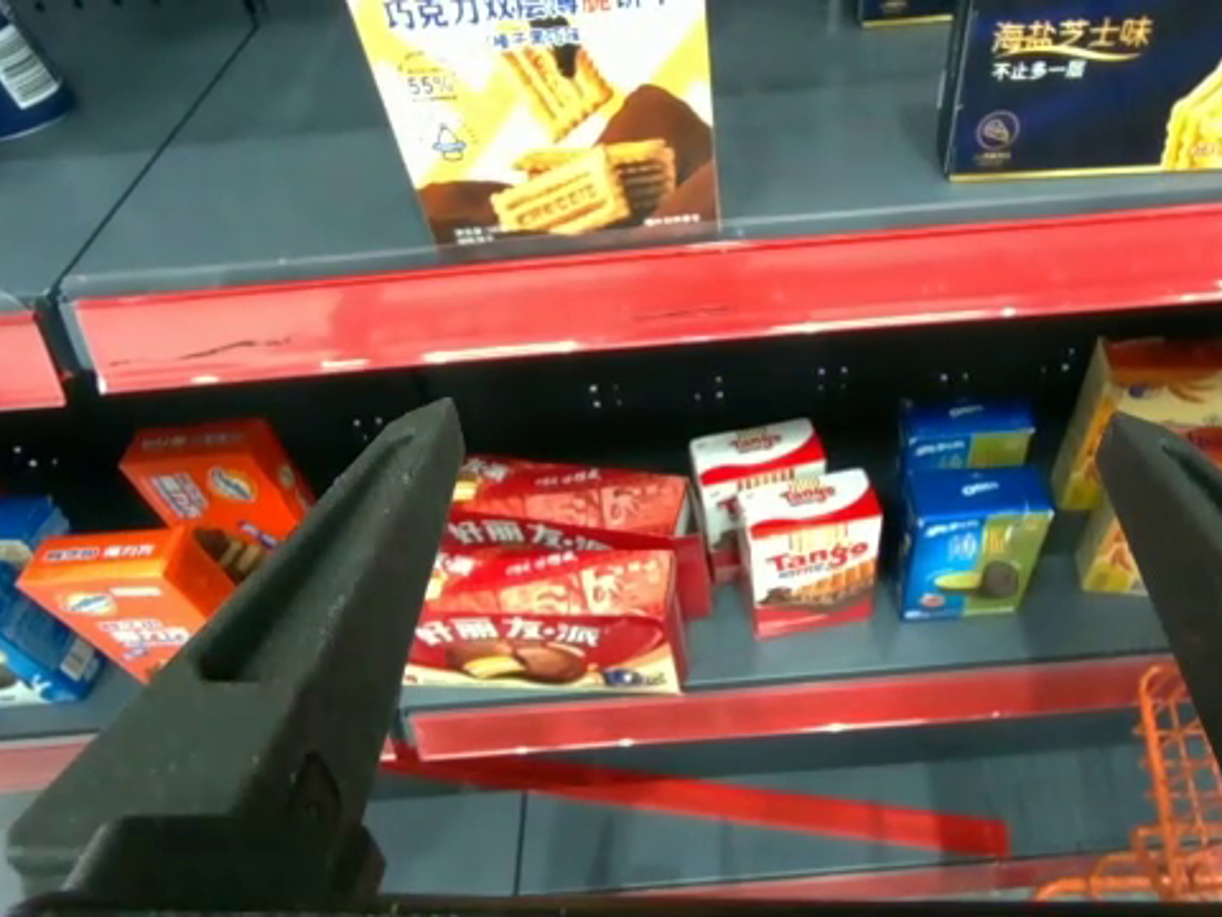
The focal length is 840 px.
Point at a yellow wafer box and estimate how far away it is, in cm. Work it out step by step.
Position in the image: (546, 92)
Edges: (390, 122), (711, 122)
Size in the image = 711 - 390 = 321 px
Physical size: about 11.0 cm
Depth = focal length * physical size / size in the image = 840 * 11.0 / 321 = 28.8 cm
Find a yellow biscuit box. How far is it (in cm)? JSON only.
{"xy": [1179, 383], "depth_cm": 61.9}
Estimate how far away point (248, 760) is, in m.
0.067
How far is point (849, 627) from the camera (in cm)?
65.8
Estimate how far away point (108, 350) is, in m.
0.342
